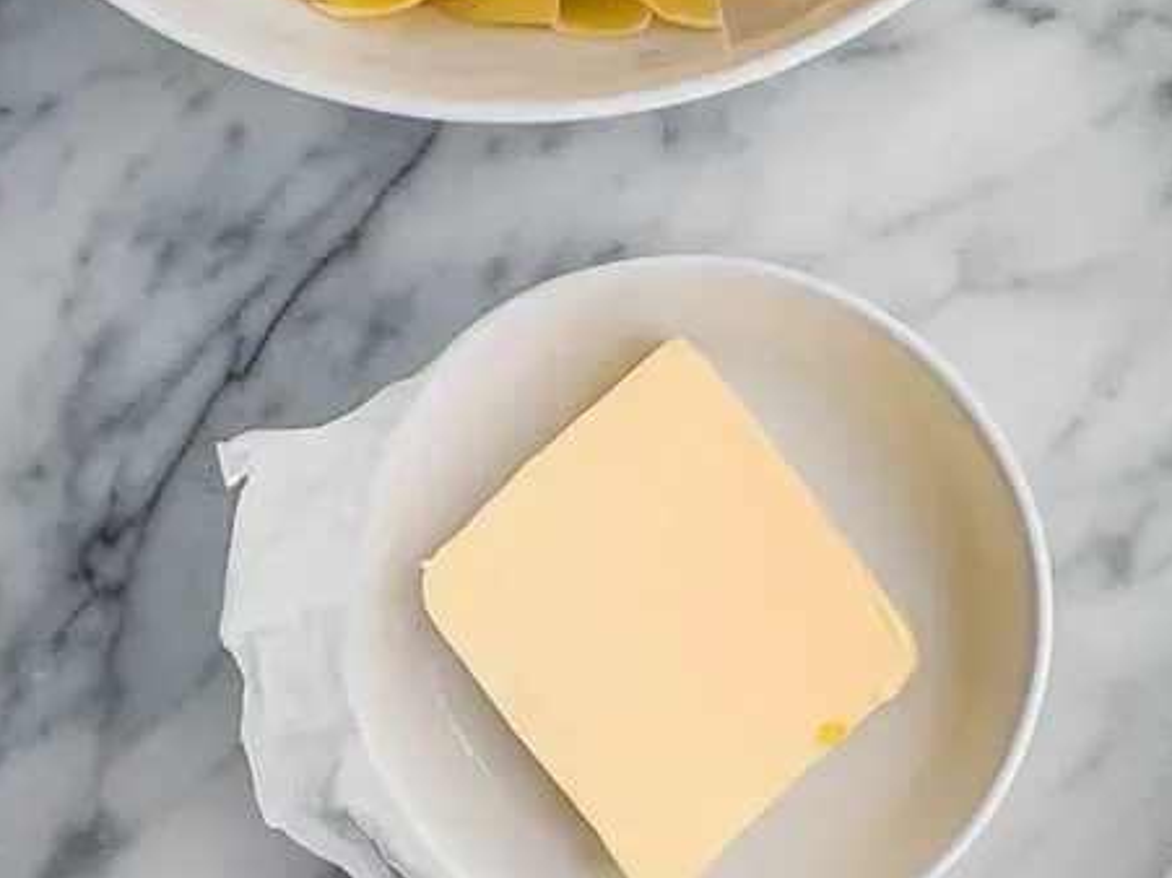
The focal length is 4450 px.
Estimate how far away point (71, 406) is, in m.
0.695
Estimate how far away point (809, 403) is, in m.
0.689
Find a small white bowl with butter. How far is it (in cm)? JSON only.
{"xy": [695, 611], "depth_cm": 66.8}
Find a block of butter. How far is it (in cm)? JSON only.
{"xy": [671, 614], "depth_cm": 66.7}
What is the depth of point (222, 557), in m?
0.697
